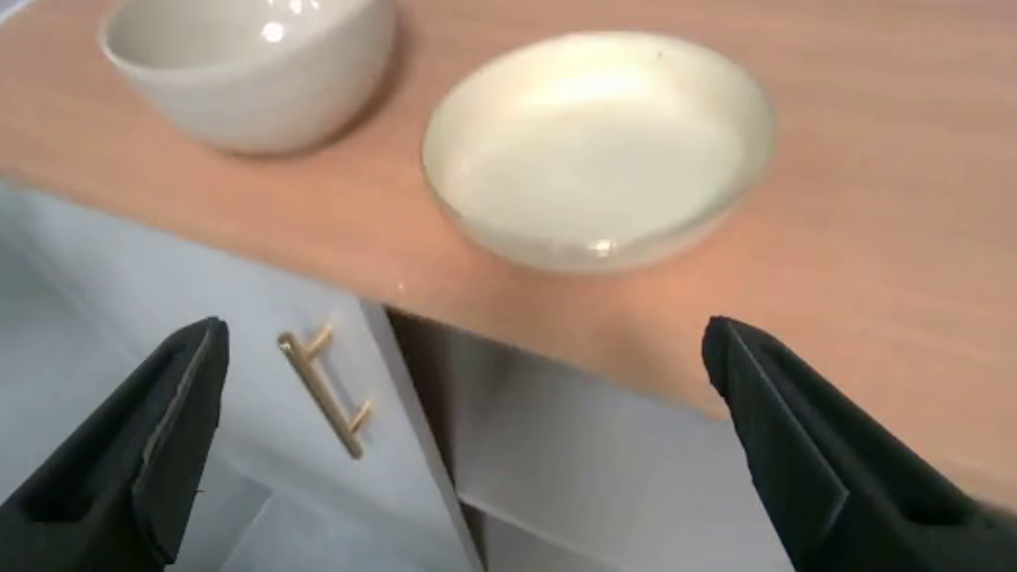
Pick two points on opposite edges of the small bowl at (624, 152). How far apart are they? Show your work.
Real size ≈ 14.3 cm
Opposite edges: (422, 152), (771, 152)
Apparent size = 771 - 422 = 349 px
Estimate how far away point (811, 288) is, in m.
0.235
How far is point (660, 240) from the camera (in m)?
0.232
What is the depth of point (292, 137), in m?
0.317
